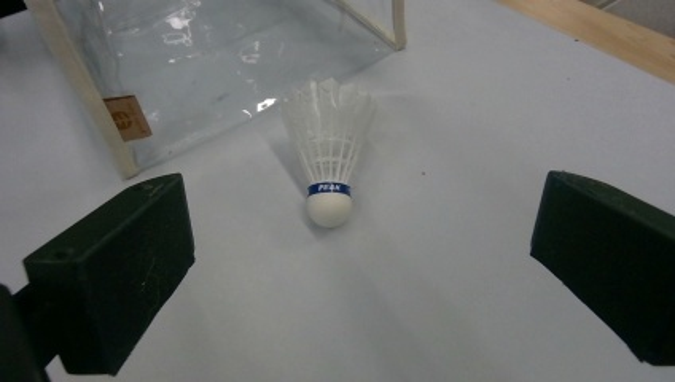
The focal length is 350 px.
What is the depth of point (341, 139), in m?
0.20
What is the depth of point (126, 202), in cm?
7.2
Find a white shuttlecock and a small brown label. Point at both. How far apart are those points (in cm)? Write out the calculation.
White shuttlecock: at (327, 109), depth ≈ 20.0 cm
Small brown label: at (124, 110), depth ≈ 21.0 cm
Gap in the image plane ≈ 12.4 cm
Depth gap = 21.0 - 20.0 = 1.0 cm
Straight-line distance = √(gap in the image plane² + depth gap²) = √(12.4² + 1.0²) = 12.4 cm
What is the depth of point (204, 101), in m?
0.28
